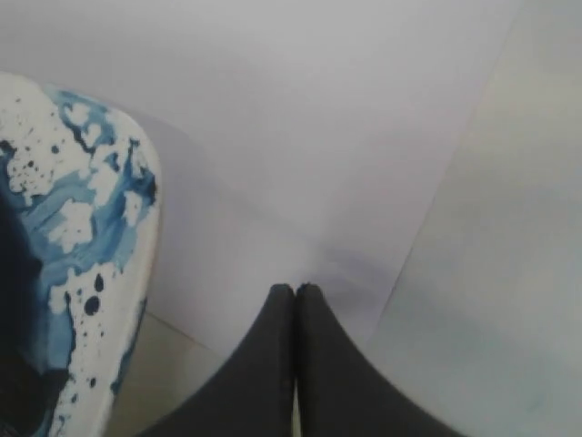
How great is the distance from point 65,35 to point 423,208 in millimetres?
156

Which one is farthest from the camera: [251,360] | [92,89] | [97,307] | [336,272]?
[92,89]

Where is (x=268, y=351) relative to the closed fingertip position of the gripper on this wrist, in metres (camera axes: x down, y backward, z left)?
(-0.004, 0.037, 0.006)

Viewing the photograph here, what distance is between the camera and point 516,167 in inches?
6.20

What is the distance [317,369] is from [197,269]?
0.071 m

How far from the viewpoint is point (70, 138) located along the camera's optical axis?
5.30 inches

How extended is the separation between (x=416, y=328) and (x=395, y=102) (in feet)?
0.274

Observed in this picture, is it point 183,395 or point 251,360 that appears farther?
point 183,395

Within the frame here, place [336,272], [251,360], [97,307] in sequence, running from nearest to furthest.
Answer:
1. [251,360]
2. [97,307]
3. [336,272]

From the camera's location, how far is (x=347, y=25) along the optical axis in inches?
7.41

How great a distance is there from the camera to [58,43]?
18.1 centimetres

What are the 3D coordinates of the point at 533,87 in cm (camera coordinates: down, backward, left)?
(-4.2, -17.3, -9.3)

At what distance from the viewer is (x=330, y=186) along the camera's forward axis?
15.4 centimetres

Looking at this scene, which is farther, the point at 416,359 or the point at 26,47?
the point at 26,47

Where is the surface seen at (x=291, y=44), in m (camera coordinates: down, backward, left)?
(-0.063, -0.183, -0.001)

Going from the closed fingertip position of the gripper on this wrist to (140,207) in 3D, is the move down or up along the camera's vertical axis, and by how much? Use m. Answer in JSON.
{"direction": "up", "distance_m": 0.030}

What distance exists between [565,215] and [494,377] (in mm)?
60

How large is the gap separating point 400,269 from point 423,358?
26 mm

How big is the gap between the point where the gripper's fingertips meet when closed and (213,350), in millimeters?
28

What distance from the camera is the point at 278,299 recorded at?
4.09 inches

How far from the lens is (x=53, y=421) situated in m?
0.111

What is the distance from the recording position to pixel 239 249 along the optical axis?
0.469 ft

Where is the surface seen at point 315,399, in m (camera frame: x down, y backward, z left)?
(0.031, -0.069, -0.004)

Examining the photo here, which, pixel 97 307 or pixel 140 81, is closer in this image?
pixel 97 307

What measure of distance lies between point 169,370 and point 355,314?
0.055 metres

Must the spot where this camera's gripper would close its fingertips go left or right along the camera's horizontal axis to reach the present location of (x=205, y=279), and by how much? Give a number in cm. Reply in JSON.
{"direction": "left", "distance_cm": 2.8}

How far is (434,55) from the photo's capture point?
181 millimetres
